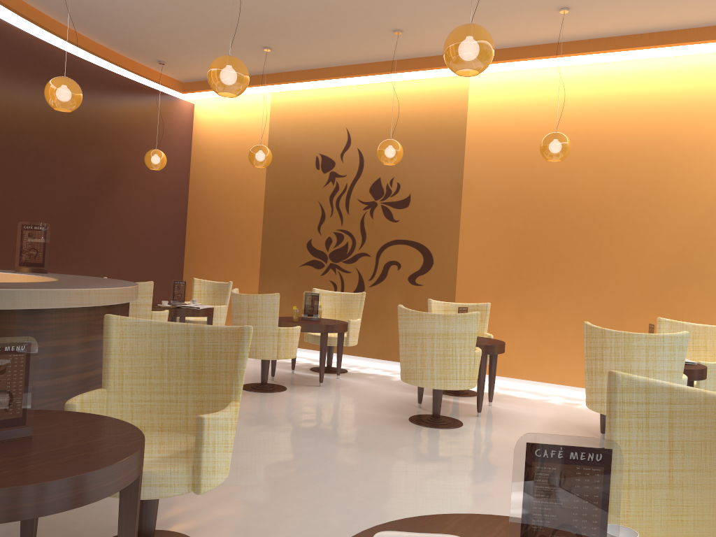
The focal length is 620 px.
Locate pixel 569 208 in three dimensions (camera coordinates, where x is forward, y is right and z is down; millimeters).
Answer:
(7301, 2490, -704)

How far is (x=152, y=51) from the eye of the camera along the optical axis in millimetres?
8211

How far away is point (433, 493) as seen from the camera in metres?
3.70

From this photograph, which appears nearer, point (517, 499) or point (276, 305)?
point (517, 499)

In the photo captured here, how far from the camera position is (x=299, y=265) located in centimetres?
903

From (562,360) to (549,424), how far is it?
1777 millimetres

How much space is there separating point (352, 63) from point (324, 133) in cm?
112

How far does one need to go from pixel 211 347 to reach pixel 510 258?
5300mm

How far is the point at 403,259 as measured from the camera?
8.27 meters

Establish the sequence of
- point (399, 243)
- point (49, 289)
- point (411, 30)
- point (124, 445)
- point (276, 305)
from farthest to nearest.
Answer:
point (399, 243), point (411, 30), point (276, 305), point (49, 289), point (124, 445)

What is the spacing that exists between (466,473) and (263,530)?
160 cm

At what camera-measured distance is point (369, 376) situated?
7.59m

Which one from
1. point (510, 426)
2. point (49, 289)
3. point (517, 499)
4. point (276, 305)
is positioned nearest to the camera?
point (517, 499)

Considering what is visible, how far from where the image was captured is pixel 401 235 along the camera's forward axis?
8.29 meters

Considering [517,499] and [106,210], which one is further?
[106,210]

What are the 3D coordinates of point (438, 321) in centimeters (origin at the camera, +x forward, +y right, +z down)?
(511, 67, 44)

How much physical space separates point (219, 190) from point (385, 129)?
2946 millimetres

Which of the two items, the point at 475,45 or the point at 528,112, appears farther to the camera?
the point at 528,112

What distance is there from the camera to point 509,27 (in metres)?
6.66

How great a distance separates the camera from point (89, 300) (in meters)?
3.45

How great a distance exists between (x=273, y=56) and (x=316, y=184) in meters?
1.85

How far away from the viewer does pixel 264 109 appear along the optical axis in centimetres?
940

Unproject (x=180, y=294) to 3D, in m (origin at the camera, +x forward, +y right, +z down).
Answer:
(7.98, -2.29, 0.34)
